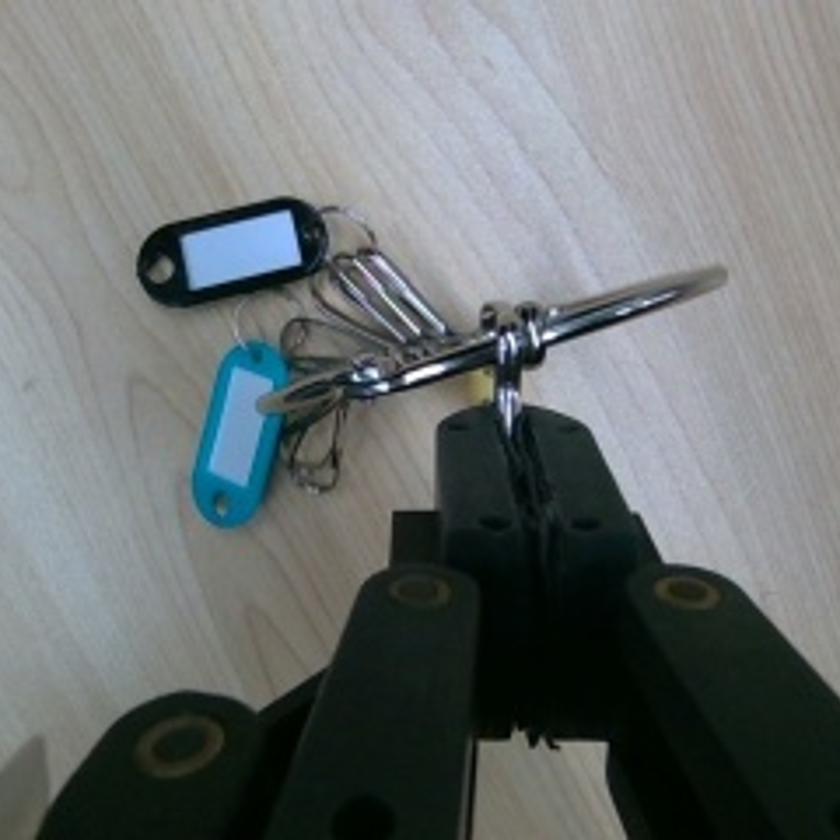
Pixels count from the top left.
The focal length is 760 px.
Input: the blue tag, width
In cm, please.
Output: 1.9 centimetres
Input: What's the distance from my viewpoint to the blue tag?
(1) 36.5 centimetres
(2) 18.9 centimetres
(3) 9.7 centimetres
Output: (2) 18.9 centimetres
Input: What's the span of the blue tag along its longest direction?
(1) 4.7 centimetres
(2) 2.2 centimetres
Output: (1) 4.7 centimetres
